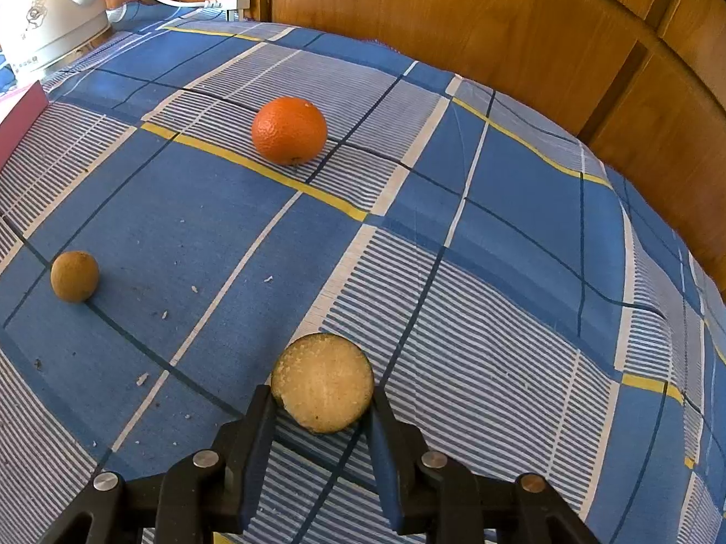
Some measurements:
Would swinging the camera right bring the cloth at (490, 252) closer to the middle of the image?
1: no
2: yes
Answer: 2
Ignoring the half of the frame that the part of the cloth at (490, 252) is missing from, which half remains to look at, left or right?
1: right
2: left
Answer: 1
